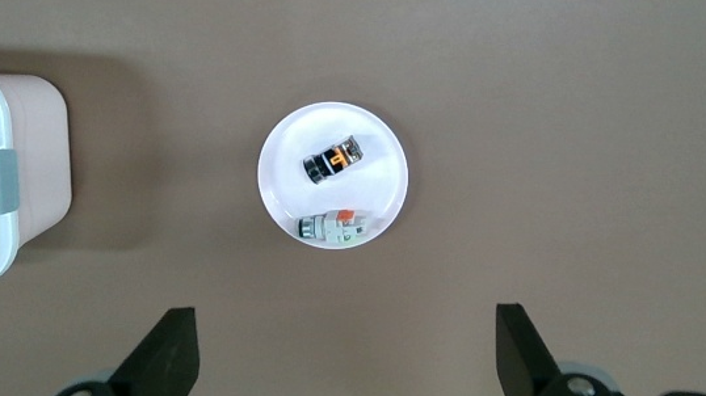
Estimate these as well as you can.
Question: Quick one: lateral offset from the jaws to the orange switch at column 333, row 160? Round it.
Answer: For the fingers to line up with the orange switch at column 333, row 160, the hand should shift 4 cm to the left.

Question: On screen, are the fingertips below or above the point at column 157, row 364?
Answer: In the camera image, the fingertips are above the point at column 157, row 364.

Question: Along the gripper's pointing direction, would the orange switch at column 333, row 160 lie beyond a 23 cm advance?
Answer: Yes

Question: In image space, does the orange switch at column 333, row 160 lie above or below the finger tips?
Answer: The orange switch at column 333, row 160 appears above the finger tips in the camera image.

